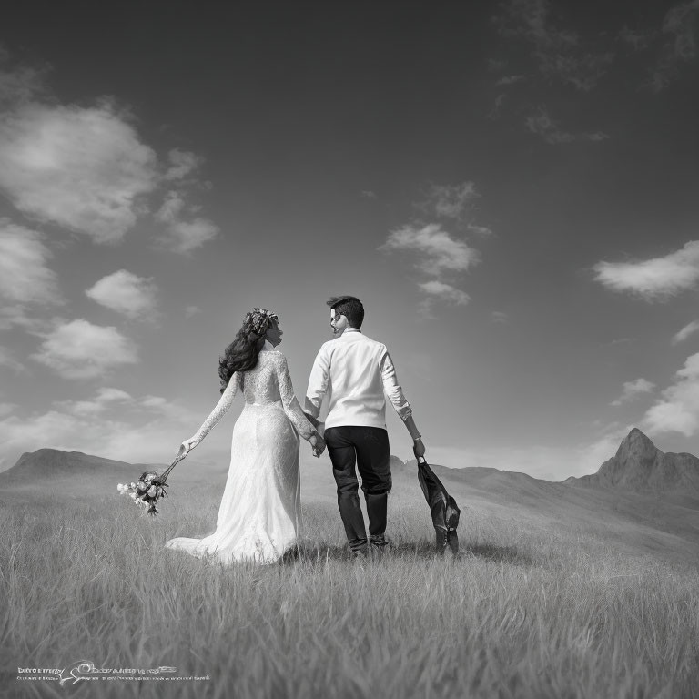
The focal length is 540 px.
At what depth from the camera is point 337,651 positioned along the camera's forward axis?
257cm

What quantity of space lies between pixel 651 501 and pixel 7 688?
3495 centimetres

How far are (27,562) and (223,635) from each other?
2.78 m

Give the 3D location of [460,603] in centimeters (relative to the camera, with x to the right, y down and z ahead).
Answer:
(72, 166, 353)

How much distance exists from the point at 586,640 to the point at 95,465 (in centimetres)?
2408

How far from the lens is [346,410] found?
20.6 feet

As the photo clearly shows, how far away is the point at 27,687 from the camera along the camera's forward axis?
223 cm

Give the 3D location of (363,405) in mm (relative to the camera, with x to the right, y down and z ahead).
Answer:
(165, 653, 6305)

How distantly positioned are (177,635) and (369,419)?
3.76 meters

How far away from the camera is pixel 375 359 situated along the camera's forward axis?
21.3 ft

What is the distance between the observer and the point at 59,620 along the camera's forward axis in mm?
3008

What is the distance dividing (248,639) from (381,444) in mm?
3669

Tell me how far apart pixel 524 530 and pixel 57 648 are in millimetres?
10542

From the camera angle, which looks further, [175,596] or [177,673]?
[175,596]

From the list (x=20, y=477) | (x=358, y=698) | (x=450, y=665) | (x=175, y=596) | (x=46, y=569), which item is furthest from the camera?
(x=20, y=477)

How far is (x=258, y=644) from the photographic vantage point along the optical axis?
2.62 meters

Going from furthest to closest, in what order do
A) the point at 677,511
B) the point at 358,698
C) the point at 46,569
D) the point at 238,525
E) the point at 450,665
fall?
the point at 677,511
the point at 238,525
the point at 46,569
the point at 450,665
the point at 358,698

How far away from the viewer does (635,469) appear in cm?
7588

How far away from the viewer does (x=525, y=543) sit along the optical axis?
9.56 metres

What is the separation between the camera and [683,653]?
3.43 m

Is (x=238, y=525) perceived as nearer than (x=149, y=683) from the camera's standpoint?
No

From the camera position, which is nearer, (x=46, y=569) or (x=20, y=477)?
(x=46, y=569)

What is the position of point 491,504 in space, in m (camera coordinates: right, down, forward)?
(4.61, 5.02, 17.47)
